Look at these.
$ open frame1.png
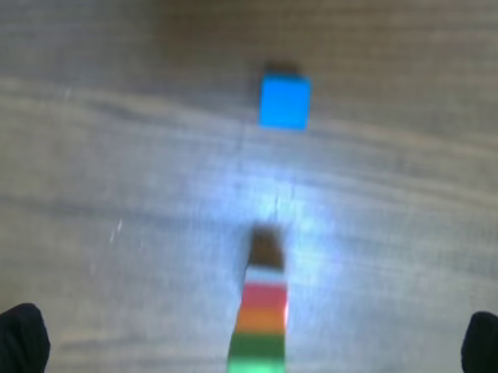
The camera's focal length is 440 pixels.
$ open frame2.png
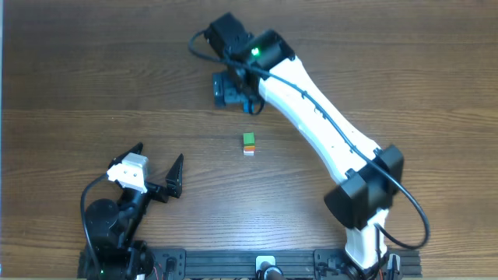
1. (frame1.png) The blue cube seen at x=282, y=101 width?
1.1 inches
